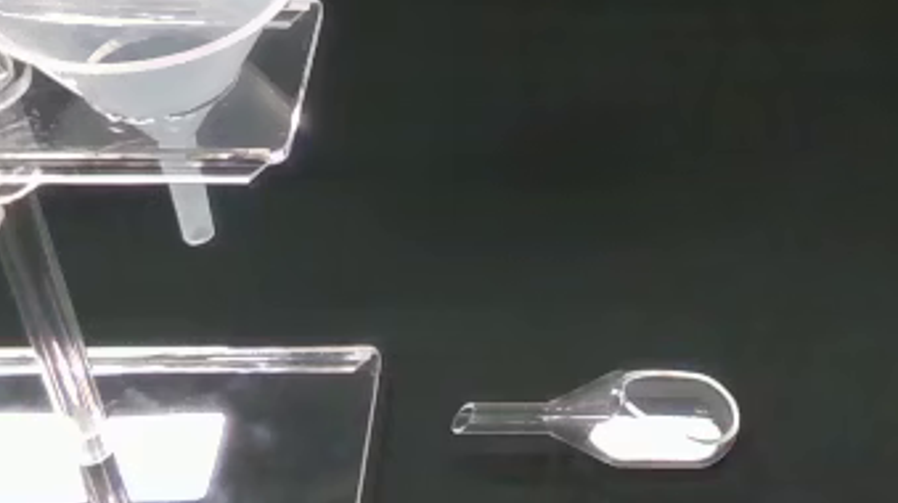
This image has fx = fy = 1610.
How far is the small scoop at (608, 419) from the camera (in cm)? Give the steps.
Actual size ~ 10.6 cm
Edges: (454, 419), (737, 419)
Size in pixels = 737 - 454 = 283 px
Distance from the camera = focal length * actual size / size in pixels = 1610 * 10.6 / 283 = 60.3 cm
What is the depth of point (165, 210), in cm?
69.6
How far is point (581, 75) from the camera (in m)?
0.770
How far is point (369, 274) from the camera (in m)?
0.669
